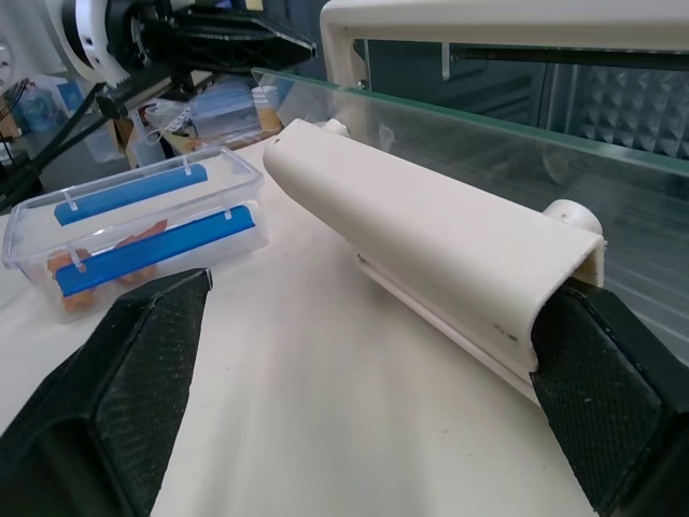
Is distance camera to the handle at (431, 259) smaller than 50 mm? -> no
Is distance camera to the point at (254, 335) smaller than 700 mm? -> yes
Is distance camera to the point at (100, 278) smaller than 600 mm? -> yes
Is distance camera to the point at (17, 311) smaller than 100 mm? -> no
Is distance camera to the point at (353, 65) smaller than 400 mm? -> yes
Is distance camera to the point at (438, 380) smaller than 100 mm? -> no
